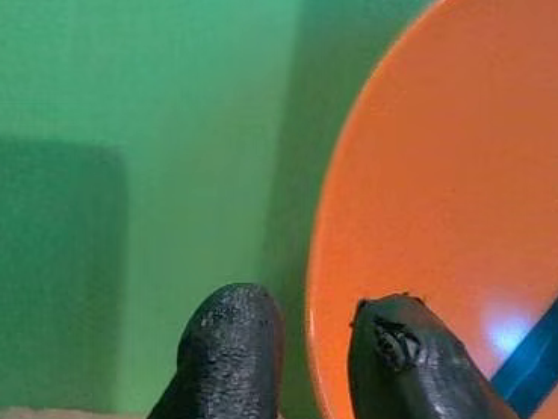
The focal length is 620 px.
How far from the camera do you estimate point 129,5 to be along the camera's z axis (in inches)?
12.80

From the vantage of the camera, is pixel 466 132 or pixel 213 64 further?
pixel 213 64

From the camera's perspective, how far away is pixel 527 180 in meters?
0.232

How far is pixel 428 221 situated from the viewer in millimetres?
218

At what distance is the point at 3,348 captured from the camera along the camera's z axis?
373 millimetres

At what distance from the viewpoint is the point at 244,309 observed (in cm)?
8.7

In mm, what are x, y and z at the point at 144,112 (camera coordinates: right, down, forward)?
(-74, -53, 344)

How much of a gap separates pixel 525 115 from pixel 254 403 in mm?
192

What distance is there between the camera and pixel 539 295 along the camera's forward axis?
23.2cm

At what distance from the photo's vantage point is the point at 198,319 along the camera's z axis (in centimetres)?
8.6

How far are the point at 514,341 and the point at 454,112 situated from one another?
0.289ft

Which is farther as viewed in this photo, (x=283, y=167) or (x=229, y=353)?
(x=283, y=167)

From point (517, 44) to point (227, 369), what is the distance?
0.190 meters

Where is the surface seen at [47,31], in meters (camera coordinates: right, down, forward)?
(-0.119, -0.091, 0.323)

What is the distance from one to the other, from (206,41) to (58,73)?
8.0cm

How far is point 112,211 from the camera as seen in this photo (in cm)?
35.8

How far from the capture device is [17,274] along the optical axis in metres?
0.360

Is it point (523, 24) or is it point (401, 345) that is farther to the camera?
point (523, 24)

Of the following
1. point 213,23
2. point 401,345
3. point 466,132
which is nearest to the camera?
point 401,345

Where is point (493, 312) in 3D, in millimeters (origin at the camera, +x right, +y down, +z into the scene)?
(80, 39, 228)

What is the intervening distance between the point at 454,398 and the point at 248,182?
30.4 cm

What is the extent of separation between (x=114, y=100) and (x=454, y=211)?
0.201 metres

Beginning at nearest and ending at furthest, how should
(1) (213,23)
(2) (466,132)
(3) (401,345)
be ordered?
1. (3) (401,345)
2. (2) (466,132)
3. (1) (213,23)
